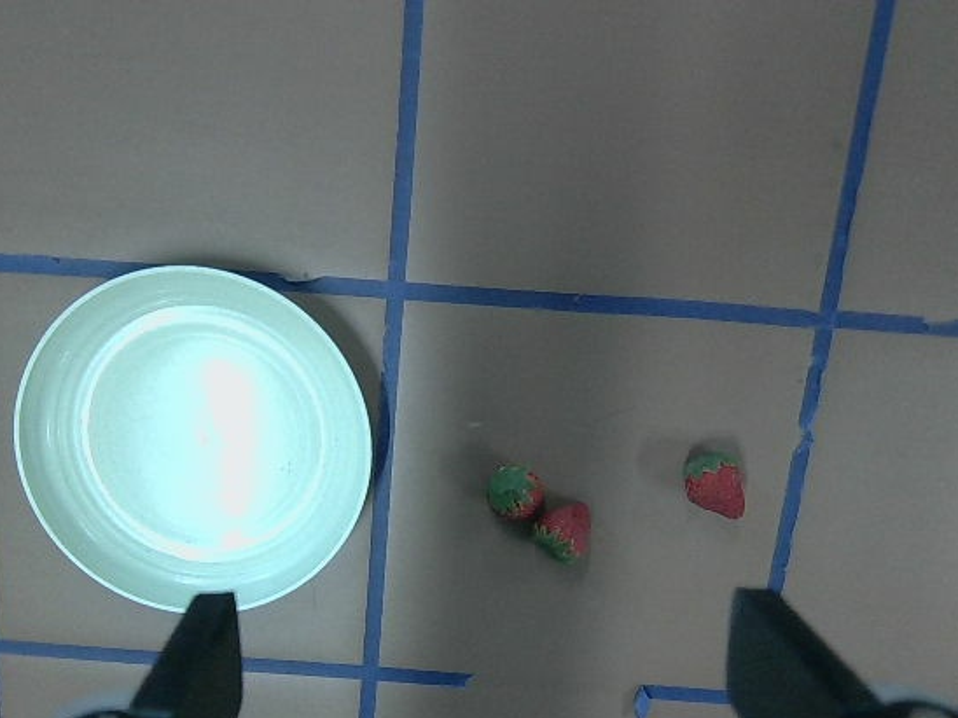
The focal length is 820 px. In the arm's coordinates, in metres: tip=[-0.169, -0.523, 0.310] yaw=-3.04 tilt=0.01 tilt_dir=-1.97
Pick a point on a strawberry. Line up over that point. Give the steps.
Strawberry: pixel (714, 481)
Where the gripper would land: (454, 375)
Gap right in the image ≈ 0.139 m
Gap up in the image ≈ -0.056 m
Image right, in the arm's axes = (cos(yaw), sin(yaw)) = (cos(-3.04), sin(-3.04)) = (-0.995, -0.101)
Image up, in the arm's axes = (-sin(yaw), cos(yaw)) = (0.101, -0.995)
Move = gap right · image right + gap up · image up = 0.139 · (-0.995, -0.101) + (-0.056) · (0.101, -0.995) = (-0.144, 0.042) m
New position = tip + move = (-0.169, -0.523) + (-0.144, 0.042) = (-0.313, -0.481) m
Length of the move = √((-0.144)² + 0.042²) = 0.150 m
Lined up to begin with (within 0.02 m)? 0.150 ≥ 0.02, so no
